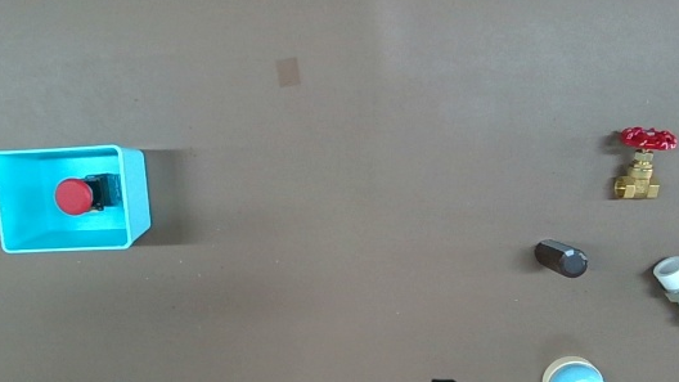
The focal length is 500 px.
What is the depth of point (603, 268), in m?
0.550
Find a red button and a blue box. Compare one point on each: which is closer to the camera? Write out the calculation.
Red button: at (75, 196), depth ≈ 50.4 cm
Blue box: at (26, 176), depth ≈ 55.5 cm
Depths: 50.4 < 55.5
Closer: red button
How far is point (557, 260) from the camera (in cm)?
49.8
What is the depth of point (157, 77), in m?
0.557
